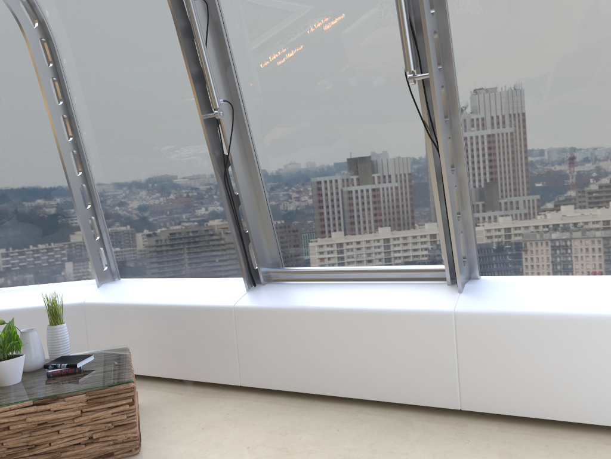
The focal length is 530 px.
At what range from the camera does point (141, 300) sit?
13.8 ft

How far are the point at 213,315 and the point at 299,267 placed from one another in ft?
2.35

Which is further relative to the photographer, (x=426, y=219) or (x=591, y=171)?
(x=426, y=219)

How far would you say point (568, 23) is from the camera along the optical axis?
2.74 m

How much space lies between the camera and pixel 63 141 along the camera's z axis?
4.32 m

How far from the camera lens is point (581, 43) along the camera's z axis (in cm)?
274

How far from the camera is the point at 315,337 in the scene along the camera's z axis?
11.3 ft

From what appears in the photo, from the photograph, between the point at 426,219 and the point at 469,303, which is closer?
the point at 469,303

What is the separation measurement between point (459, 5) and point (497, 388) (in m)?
2.13

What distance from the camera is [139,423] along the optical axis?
308cm

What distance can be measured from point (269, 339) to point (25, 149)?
108 inches

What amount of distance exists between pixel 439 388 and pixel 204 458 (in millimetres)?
1383

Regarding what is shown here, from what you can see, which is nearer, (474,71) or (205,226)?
(474,71)

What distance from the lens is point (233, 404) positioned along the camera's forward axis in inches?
141

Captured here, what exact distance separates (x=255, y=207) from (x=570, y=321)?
7.14ft

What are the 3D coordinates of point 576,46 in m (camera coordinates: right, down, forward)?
(1.41, -0.95, 2.76)

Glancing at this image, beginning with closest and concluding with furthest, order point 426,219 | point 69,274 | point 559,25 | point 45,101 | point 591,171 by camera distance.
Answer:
point 559,25 < point 591,171 < point 426,219 < point 45,101 < point 69,274

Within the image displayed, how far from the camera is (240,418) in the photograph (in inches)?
131

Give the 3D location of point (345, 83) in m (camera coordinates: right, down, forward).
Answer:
(0.25, -0.92, 3.36)

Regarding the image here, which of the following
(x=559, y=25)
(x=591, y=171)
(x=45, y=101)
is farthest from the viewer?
(x=45, y=101)

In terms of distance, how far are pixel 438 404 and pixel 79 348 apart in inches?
119

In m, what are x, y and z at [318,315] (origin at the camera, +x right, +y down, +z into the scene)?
(0.08, 0.56, 3.43)

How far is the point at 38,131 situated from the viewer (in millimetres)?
4487
